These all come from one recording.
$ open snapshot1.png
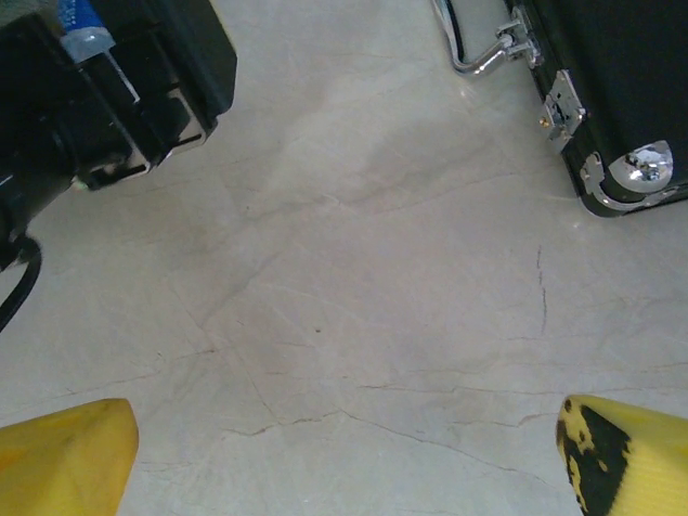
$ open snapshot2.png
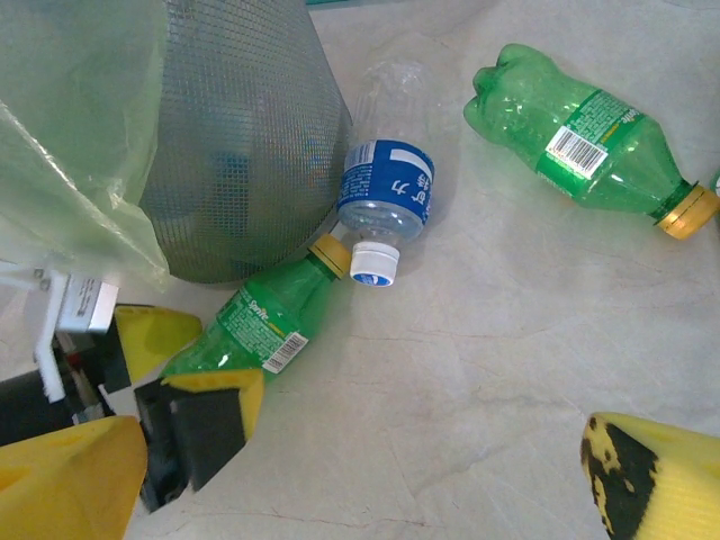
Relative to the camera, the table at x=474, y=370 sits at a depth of 28.3 cm.
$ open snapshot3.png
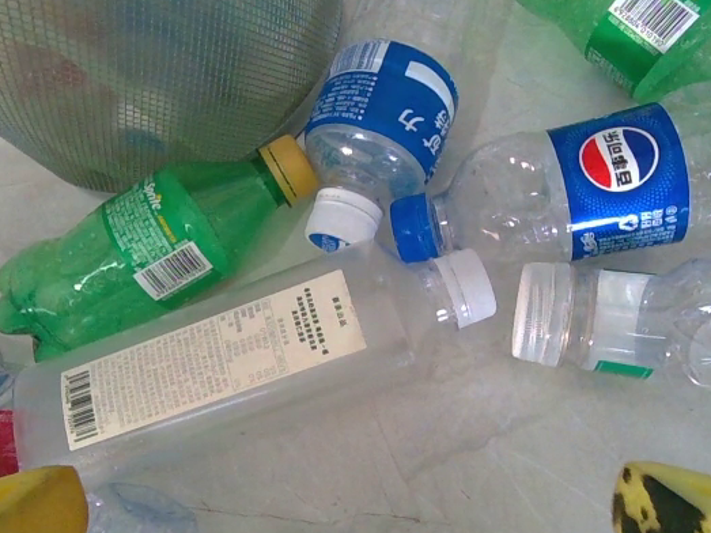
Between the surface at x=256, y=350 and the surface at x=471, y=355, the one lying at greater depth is the surface at x=471, y=355.
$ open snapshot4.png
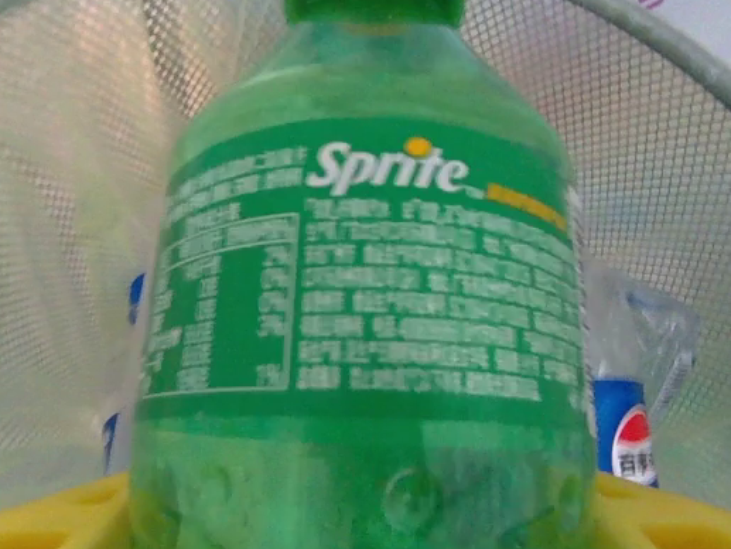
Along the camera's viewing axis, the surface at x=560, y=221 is 7.9 cm out.
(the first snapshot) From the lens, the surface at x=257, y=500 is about 22.5 cm away.
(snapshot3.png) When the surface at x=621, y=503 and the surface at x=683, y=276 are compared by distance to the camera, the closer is the surface at x=621, y=503.
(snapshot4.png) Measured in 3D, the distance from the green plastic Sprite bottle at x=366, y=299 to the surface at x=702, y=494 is 18.5 cm.
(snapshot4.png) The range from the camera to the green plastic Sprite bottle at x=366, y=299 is 6.3 cm.
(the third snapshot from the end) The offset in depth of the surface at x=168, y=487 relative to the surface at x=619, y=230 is -6.2 cm.
